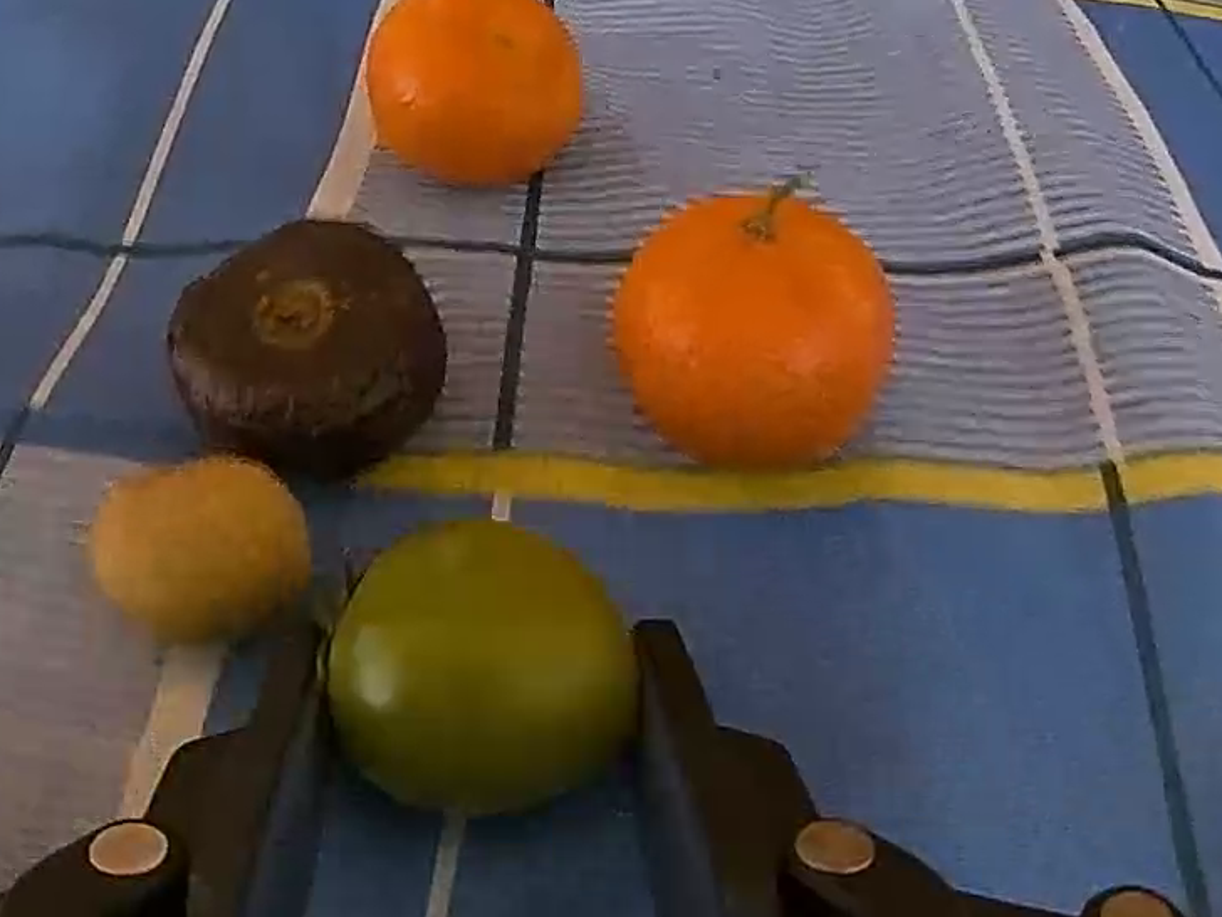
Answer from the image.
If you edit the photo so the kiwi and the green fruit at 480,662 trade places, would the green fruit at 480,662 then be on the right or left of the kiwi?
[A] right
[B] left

B

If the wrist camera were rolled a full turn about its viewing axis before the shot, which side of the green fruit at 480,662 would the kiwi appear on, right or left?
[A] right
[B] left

B

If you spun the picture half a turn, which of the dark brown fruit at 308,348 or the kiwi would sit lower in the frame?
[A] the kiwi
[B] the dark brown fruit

B

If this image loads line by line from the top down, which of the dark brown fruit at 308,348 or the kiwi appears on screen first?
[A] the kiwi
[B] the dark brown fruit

B

